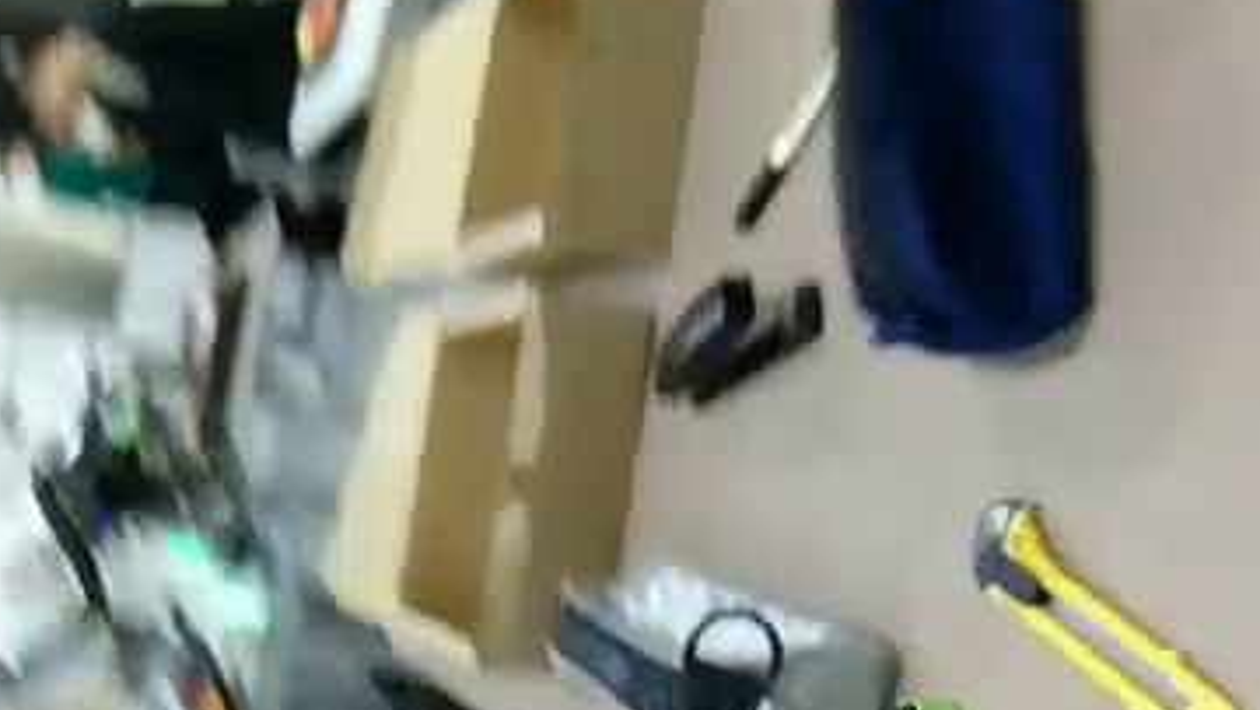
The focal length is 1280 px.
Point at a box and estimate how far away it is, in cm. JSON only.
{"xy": [453, 529], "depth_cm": 94.2}
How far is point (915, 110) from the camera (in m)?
0.447
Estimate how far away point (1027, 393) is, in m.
0.469
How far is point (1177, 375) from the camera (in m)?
0.393
